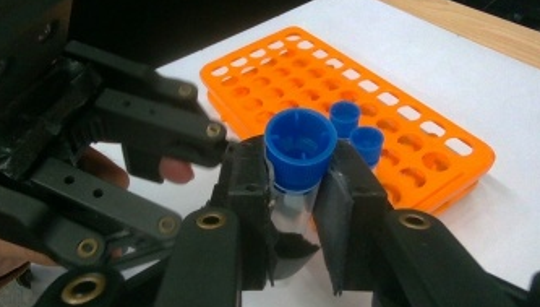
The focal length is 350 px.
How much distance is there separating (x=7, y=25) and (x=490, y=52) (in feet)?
1.425

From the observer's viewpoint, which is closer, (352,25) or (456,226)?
(456,226)

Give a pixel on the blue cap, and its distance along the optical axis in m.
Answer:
[300,147], 0.082 m

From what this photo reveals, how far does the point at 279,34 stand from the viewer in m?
0.378

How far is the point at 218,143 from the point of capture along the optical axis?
5.41 inches

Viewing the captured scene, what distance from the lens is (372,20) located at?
18.31 inches

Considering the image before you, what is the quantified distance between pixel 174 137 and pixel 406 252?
102 millimetres

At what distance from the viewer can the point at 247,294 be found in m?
0.245

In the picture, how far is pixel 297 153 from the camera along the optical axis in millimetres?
83

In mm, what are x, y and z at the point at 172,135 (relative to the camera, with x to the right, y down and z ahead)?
(-38, -7, 136)

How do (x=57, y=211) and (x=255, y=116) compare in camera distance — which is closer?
(x=57, y=211)

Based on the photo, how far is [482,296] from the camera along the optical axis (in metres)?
0.048

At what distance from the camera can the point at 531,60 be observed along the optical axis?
40.1cm

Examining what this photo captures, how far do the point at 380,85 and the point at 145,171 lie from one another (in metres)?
0.213

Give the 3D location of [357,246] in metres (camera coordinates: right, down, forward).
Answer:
(0.017, 0.018, 0.071)

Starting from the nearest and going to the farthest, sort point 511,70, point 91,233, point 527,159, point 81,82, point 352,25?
point 91,233, point 81,82, point 527,159, point 511,70, point 352,25

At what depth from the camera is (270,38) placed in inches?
14.82

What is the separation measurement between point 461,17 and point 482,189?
0.306m
